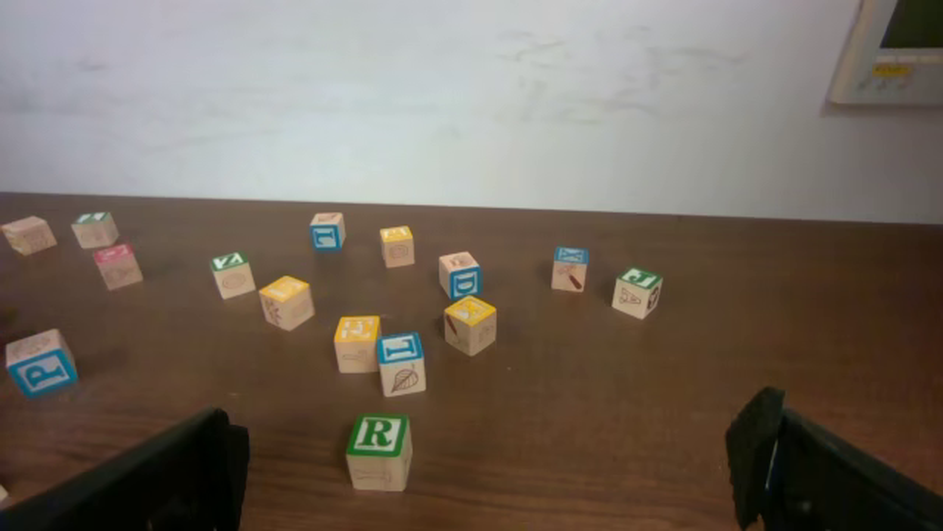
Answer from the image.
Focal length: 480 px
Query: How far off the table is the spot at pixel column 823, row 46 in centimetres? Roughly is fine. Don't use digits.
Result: Twenty centimetres.
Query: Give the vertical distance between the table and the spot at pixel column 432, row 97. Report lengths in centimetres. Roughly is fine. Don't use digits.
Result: Fourteen centimetres.
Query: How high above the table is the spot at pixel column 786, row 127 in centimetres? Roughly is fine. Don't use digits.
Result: Eleven centimetres.
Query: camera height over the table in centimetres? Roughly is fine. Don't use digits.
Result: Twenty-five centimetres.
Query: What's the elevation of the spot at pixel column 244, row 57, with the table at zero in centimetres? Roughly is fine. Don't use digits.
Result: Eighteen centimetres.
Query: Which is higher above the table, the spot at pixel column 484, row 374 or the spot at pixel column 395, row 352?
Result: The spot at pixel column 395, row 352.
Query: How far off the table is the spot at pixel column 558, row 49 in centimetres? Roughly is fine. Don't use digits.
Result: Nineteen centimetres.
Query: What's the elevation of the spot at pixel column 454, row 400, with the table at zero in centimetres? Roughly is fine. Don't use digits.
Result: Zero centimetres.
